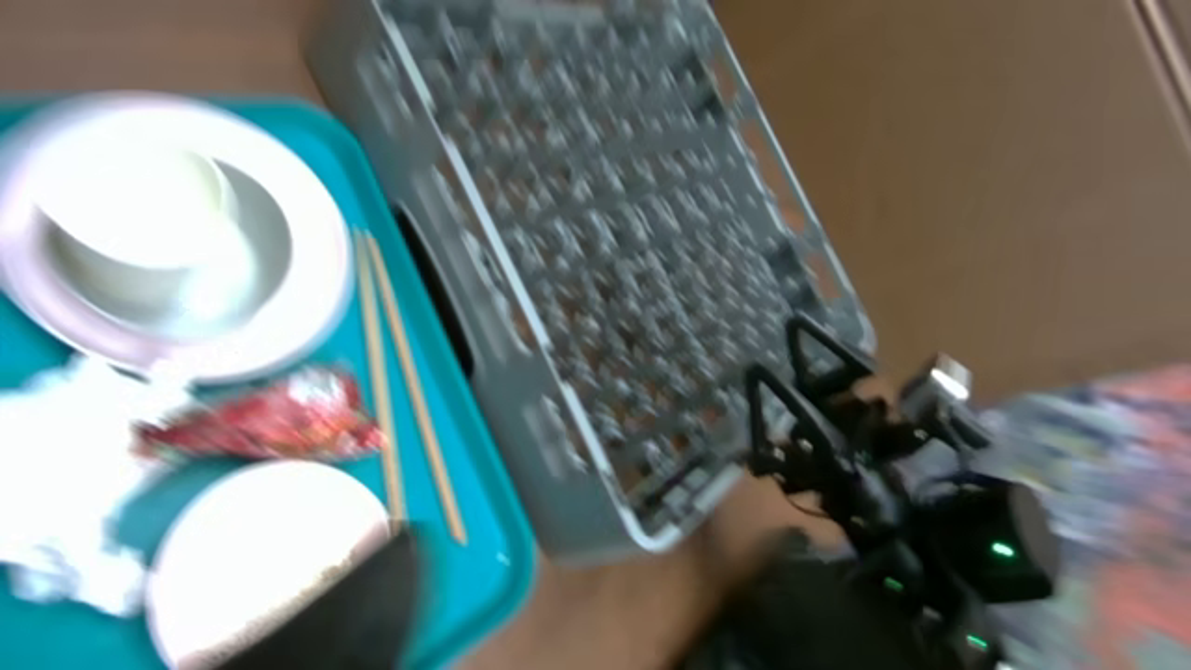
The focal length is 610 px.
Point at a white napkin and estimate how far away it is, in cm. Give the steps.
Position in the image: (71, 468)
Endpoints: (46, 599), (103, 364)
Size in the image = sqrt((103 - 46)^2 + (599 - 364)^2) = 242 px
True size ≈ 11.6 cm
Distance from the camera = focal length * true size / size in the image = 610 * 11.6 / 242 = 29.2 cm
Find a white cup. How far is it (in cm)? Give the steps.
Position in the image: (134, 196)
Endpoints: (136, 140), (136, 317)
Size in the image = 317 - 140 = 177 px
True size ≈ 9.4 cm
Distance from the camera = focal length * true size / size in the image = 610 * 9.4 / 177 = 32.4 cm
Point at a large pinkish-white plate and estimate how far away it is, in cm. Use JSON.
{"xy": [274, 335], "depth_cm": 39.0}
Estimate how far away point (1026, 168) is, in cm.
77.4
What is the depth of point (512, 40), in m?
0.575
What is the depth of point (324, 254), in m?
0.424
